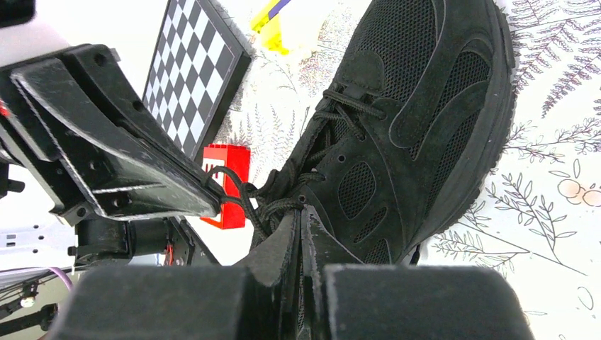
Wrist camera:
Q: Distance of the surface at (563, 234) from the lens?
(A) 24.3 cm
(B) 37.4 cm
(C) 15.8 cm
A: C
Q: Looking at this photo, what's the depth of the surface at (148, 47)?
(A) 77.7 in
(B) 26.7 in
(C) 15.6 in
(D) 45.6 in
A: B
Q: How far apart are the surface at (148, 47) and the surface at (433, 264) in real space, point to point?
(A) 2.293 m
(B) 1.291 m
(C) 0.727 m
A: C
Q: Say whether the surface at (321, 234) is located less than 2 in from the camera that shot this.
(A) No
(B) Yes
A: A
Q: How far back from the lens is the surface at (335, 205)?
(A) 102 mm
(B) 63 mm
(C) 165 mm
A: C
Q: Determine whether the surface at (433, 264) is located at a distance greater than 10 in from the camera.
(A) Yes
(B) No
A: B
